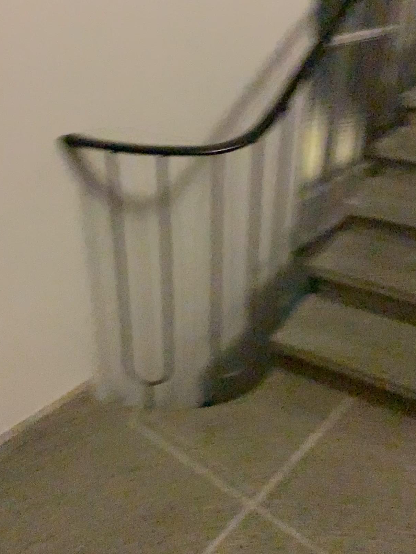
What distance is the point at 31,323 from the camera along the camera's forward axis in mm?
1649

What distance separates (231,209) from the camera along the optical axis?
7.54 ft

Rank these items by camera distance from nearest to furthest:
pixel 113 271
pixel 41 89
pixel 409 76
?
pixel 41 89 < pixel 113 271 < pixel 409 76

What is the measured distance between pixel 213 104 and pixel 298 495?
1345 millimetres

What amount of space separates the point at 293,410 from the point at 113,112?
1141 millimetres

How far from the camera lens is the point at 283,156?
2.52 m

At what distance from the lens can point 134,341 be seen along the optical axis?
6.80 ft

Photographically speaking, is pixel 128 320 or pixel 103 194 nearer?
pixel 103 194

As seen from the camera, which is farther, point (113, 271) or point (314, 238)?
point (314, 238)

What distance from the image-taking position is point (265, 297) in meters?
2.80

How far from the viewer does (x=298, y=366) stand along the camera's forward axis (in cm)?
205

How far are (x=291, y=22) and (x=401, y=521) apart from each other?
1.87m

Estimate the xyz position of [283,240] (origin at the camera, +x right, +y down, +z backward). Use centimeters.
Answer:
(39, -19, -284)

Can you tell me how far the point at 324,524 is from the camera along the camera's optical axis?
1.51m

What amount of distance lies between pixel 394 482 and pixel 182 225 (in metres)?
1.12

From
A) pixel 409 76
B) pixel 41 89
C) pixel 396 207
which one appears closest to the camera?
pixel 41 89

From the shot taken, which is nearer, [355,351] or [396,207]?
[355,351]

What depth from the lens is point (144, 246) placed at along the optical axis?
6.37 ft

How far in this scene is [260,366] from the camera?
2993mm

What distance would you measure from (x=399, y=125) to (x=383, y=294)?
102 cm

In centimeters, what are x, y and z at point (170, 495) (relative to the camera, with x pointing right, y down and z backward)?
(-11, 62, -157)

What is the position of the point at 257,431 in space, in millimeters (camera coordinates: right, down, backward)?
(162, 503, -1795)

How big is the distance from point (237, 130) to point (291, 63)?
0.48 m
